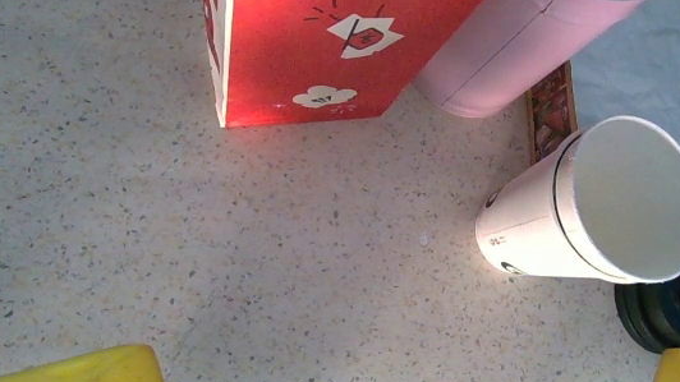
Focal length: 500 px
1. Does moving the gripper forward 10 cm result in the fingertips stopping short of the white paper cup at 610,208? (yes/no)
Yes
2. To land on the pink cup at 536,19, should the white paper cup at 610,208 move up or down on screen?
Up
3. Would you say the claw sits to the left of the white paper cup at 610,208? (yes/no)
Yes
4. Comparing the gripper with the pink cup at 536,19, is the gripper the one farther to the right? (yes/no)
No
